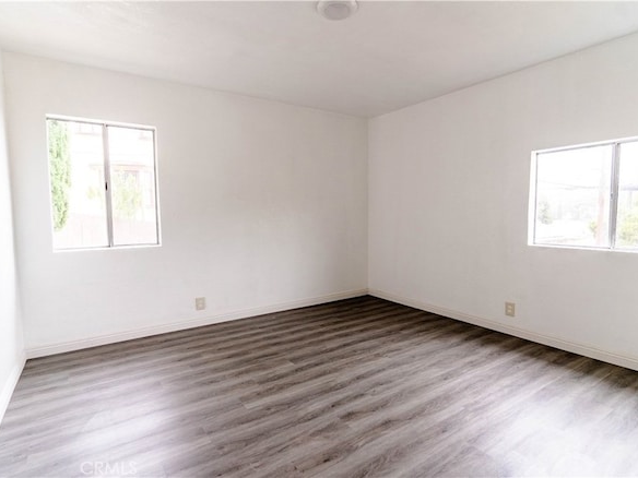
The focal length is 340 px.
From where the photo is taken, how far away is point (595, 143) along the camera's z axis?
2744 mm

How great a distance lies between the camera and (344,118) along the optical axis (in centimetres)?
474

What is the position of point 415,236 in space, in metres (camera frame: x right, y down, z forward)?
(1.25, -0.03, 4.36)

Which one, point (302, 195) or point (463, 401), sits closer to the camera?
point (463, 401)

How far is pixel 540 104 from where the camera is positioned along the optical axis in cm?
305

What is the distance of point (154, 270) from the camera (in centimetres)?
354

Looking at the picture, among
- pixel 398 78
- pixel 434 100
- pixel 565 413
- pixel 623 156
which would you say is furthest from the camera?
pixel 434 100

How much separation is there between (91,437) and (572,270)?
146 inches

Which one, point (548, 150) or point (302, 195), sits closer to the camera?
point (548, 150)

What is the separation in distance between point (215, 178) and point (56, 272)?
5.55 feet

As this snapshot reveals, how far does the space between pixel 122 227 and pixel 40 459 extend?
2.17 metres

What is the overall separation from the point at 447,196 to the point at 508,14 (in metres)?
1.99

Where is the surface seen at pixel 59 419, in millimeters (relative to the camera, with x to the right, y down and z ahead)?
(-1569, 1095, 2114)

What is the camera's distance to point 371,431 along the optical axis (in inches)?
75.8

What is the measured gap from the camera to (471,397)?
226cm

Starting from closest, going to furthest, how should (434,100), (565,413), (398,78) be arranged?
(565,413) → (398,78) → (434,100)

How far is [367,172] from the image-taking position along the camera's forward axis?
5016 millimetres

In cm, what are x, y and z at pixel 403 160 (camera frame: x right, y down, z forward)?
(112, -103, 446)

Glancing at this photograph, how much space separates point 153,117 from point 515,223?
12.3 feet

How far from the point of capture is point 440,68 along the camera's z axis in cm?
312

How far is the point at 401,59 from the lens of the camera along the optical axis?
2.93m

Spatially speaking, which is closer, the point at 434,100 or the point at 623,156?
the point at 623,156

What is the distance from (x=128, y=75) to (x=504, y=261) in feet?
13.5
